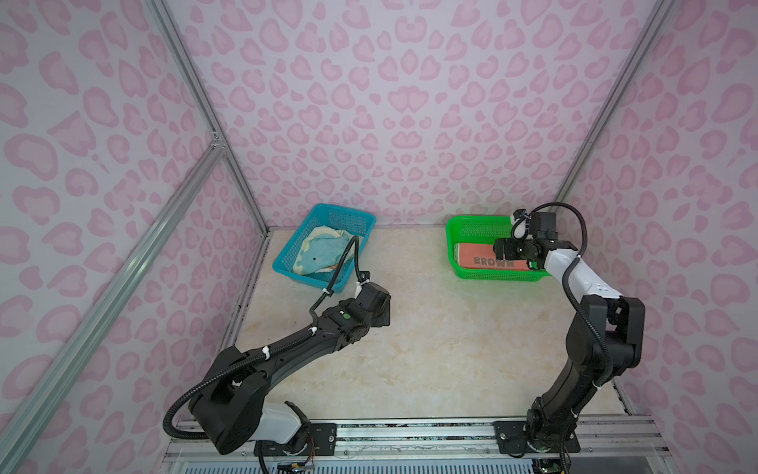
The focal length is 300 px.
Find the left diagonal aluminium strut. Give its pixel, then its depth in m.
(121, 287), 0.581 m
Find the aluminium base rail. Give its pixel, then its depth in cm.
(639, 444), 73.9 cm
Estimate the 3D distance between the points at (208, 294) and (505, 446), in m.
0.942
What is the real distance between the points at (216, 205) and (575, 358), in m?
1.048
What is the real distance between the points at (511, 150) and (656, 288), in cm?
57.6
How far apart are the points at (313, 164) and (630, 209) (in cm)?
99.8
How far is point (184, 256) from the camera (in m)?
0.823
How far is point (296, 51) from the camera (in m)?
0.790
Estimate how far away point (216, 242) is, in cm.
96.4
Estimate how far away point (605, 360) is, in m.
0.499
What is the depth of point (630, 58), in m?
0.787
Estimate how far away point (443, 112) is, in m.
0.915
